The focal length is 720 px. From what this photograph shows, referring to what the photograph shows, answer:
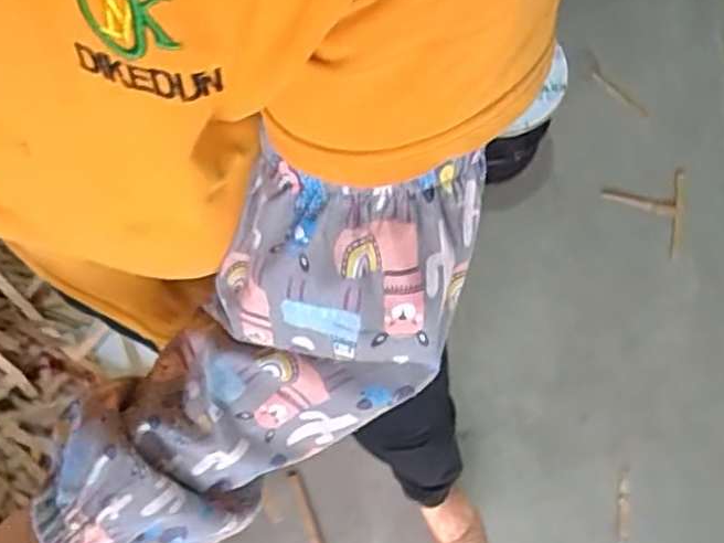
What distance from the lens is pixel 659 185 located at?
138.3 cm

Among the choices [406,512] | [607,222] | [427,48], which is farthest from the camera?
[607,222]

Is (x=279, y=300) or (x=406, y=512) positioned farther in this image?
(x=406, y=512)

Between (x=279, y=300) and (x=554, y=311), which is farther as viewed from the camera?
(x=554, y=311)

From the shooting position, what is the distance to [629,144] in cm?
141.5

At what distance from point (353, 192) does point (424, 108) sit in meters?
0.04

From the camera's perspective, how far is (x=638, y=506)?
46.65 inches

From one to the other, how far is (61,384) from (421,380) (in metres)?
1.07

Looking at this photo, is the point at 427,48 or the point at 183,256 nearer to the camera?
the point at 427,48

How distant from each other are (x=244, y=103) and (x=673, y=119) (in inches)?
54.84

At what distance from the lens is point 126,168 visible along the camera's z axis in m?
0.26

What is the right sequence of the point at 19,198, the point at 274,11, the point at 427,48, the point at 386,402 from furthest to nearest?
the point at 386,402 > the point at 19,198 > the point at 427,48 > the point at 274,11

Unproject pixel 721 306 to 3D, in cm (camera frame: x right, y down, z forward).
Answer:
(64.2, 6.3, 129.2)

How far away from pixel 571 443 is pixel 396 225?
1.05 meters

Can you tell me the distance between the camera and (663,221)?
4.451 feet

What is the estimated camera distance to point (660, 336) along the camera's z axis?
1.28 m

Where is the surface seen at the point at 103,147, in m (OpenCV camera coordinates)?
(-0.090, -0.043, 0.251)

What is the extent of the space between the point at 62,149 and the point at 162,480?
0.17m

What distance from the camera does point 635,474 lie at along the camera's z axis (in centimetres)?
119.9

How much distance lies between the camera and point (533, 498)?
3.895ft

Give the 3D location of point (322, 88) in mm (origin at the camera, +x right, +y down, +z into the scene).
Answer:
(-12, -56, 224)

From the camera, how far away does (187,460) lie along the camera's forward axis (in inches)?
14.02

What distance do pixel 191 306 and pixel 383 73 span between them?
29.8 centimetres
